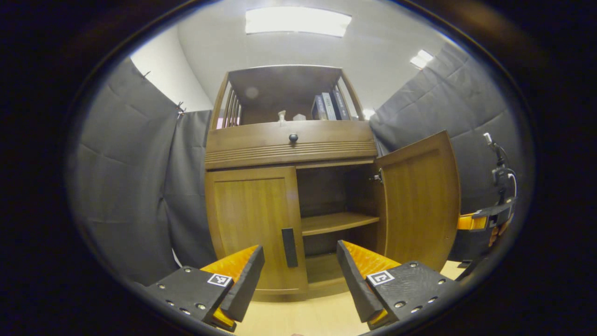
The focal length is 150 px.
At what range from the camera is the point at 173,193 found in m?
0.362

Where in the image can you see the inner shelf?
(338, 222)

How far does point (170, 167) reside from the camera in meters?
0.383

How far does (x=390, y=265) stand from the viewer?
0.069m

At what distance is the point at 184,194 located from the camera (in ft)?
1.244

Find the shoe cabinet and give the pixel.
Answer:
(289, 144)

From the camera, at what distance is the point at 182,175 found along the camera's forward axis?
0.395 m

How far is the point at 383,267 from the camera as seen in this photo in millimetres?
70

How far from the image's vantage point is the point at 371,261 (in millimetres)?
82

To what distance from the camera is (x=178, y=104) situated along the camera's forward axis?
1.515ft
